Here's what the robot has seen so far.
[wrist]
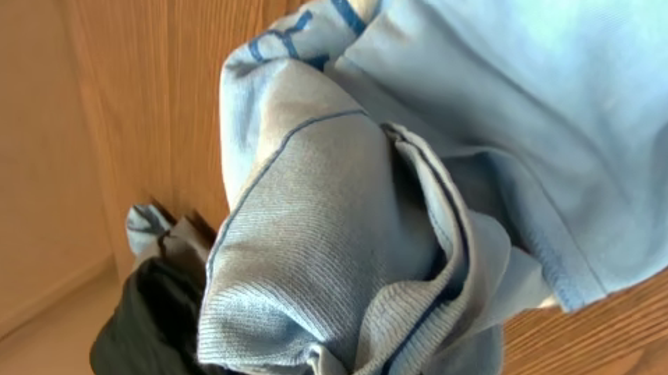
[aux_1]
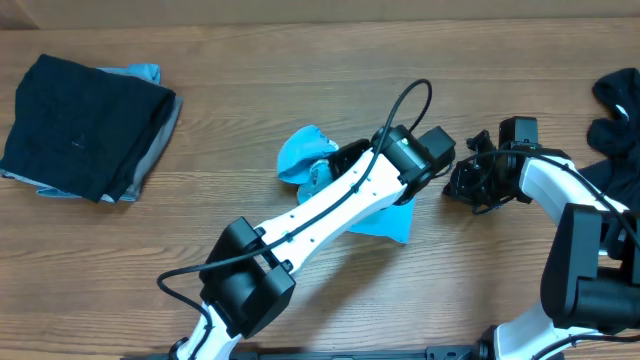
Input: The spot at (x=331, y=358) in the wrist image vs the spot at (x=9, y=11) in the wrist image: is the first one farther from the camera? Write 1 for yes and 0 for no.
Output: 0
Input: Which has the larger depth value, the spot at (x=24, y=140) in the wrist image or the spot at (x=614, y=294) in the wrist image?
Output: The spot at (x=24, y=140) in the wrist image
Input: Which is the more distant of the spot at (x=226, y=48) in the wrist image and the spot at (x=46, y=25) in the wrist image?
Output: The spot at (x=46, y=25) in the wrist image
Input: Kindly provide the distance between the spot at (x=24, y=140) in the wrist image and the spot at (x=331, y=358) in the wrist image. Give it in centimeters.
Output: Approx. 57.7 cm
